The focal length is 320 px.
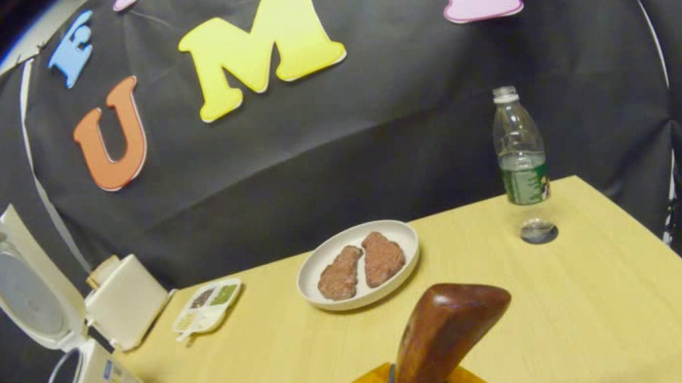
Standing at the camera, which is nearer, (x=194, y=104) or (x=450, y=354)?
(x=450, y=354)

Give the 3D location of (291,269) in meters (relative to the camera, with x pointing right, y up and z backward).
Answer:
(-0.099, -0.164, -0.577)

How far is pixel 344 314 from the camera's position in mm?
385

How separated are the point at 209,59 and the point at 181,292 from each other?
2.119 feet

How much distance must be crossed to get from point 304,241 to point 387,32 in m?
0.534

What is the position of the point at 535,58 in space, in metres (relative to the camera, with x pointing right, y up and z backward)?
(0.365, 0.334, -0.497)

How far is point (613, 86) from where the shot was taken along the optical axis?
1.517 feet

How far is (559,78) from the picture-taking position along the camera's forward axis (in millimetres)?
498

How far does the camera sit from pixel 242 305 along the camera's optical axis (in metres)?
0.523

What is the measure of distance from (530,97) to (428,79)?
0.695ft

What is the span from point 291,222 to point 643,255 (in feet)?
2.126

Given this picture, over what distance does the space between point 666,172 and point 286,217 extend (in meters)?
0.984

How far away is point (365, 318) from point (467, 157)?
412 millimetres

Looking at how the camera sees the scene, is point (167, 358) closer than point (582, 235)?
No

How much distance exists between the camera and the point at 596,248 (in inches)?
10.81

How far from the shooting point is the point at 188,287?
2.582ft

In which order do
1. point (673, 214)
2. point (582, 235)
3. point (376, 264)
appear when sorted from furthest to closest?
1. point (673, 214)
2. point (376, 264)
3. point (582, 235)

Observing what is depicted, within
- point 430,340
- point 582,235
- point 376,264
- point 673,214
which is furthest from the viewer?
point 673,214

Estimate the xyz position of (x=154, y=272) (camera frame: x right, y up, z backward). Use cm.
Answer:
(-57.1, -23.1, -78.1)

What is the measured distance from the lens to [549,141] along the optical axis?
1.789 ft

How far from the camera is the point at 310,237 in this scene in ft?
2.269

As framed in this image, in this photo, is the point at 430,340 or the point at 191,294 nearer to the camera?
the point at 430,340

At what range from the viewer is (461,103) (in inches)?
21.97
